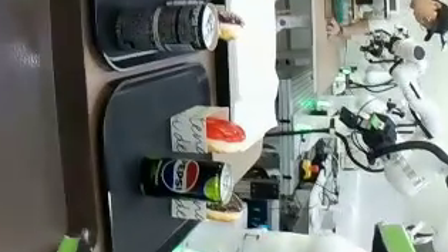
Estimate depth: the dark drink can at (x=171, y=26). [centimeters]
about 55.9 centimeters

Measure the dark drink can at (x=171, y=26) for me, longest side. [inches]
about 4.5 inches

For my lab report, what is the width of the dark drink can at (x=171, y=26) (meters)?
about 0.052 meters

